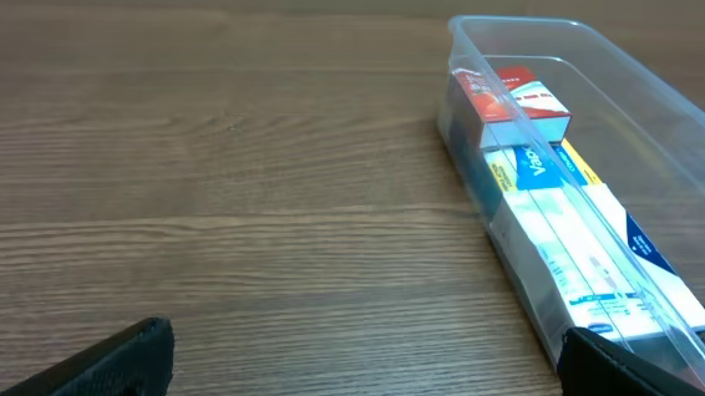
- I'd like the distance from the camera to the spot at pixel (416,13). Reply in plain English.
- The depth is 58.5 centimeters.
- I'd like the distance from the camera to the spot at pixel (294,374). Reply in plain English.
- The depth is 21.8 centimeters.
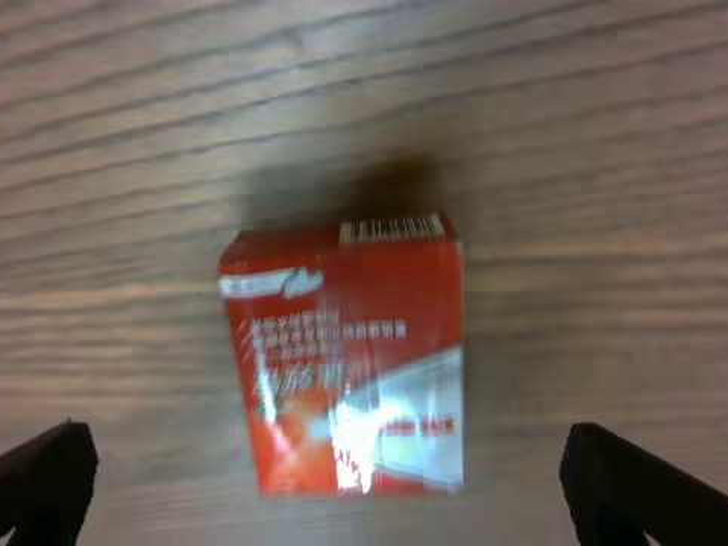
- I'd like the distance from the camera to the spot at pixel (108,249). Reply in plain English.
- The depth is 16.6 centimeters.
- I'd like the distance from the camera to the spot at pixel (141,420). Reply in plain English.
- The depth is 19.0 centimeters.
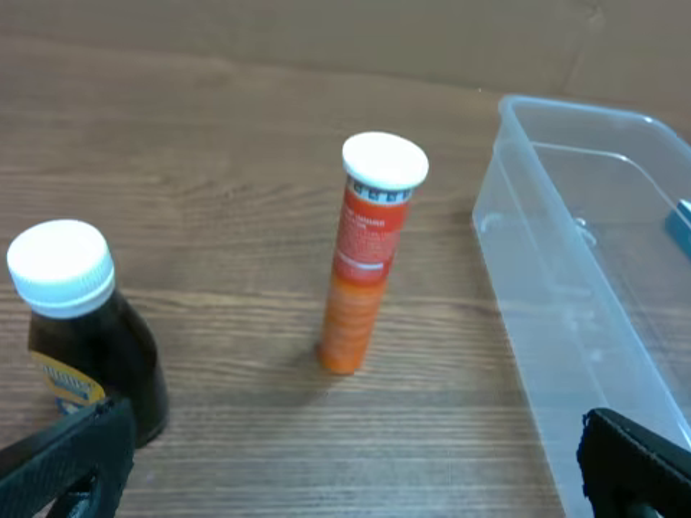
- I'd like the distance from the camera to the spot at pixel (330,287). Reply in plain English.
- The depth is 22.9 centimeters.
- I'd like the distance from the camera to the spot at pixel (553,105). Reply in plain English.
- The depth is 33.3 centimeters.
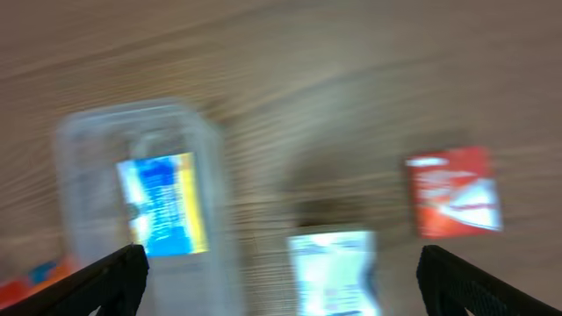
- I'd like the distance from the camera to the spot at pixel (335,227). Reply in plain English.
- The depth is 32.6 centimeters.
- I'd like the distance from the camera to the spot at pixel (358,234). Reply in plain English.
- The depth is 28.2 centimeters.
